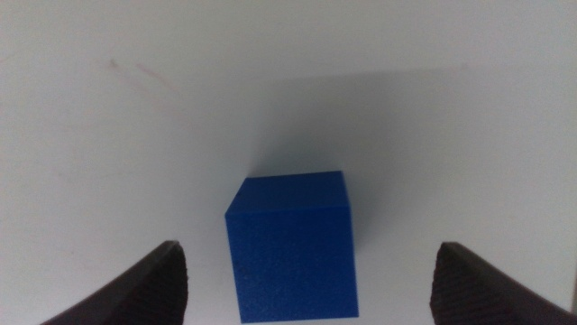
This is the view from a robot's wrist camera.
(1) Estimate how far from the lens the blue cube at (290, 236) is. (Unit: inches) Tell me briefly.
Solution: Somewhere near 6.3 in.
